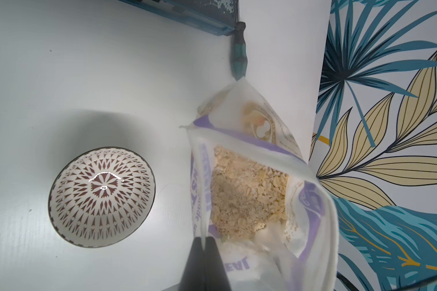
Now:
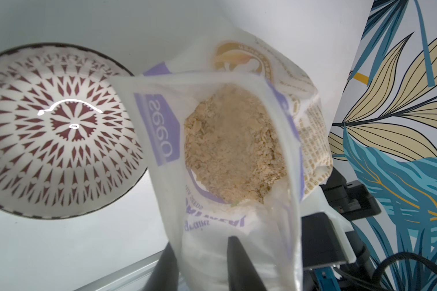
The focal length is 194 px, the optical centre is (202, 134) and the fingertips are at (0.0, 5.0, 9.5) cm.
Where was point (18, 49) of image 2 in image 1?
[89, 151]
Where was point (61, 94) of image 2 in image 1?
[99, 169]
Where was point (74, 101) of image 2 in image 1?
[106, 172]
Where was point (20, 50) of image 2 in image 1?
[89, 152]
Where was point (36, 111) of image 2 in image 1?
[84, 179]
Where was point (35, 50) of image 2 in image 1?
[96, 151]
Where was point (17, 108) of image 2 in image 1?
[76, 179]
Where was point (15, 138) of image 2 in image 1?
[72, 196]
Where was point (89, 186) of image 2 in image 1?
[109, 227]
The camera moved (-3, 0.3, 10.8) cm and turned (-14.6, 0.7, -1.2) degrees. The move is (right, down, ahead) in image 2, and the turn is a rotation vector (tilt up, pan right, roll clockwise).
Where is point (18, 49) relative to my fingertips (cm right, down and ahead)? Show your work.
In image 1: (89, 151)
Lens distortion: small
Without the rotation = (89, 151) rotated by (14.6, -0.7, 1.2) degrees = (85, 99)
Disparity in x = 85 - 18 = 67 px
Pixels from centre = 85 - 202 = -117 px
Depth = (focal length × move right - pixels from centre × move ahead) / disparity = (194 × (-3) - (-117) × 10.8) / 67 = (-582 - (-1263.6)) / 67 = 681.6 / 67 = 10.2 cm
Right of the camera ≈ -9.7 cm
Down from the camera ≈ -4.2 cm
From the fingertips = (right, down, depth) - fingertips = (-9.7, -4.2, 10.2) - (0.0, 5.0, 9.5) = (-9.7, -9.2, 0.7) cm
Between the fingers? no
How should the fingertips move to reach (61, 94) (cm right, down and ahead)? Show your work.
In image 1: (99, 169)
Lens distortion: small
Without the rotation = (99, 169) rotated by (14.6, -0.7, 1.2) degrees = (97, 117)
Disparity in x = 97 - 61 = 36 px
Pixels from centre = 97 - 202 = -105 px
Depth = (focal length × move right - pixels from centre × move ahead) / disparity = (194 × (-3) - (-105) × 10.8) / 36 = (-582 - (-1134)) / 36 = 552 / 36 = 15.3 cm
Right of the camera ≈ -11.2 cm
Down from the camera ≈ -2.9 cm
From the fingertips = (right, down, depth) - fingertips = (-11.2, -2.9, 15.3) - (0.0, 5.0, 9.5) = (-11.2, -7.9, 5.8) cm
Between the fingers? no
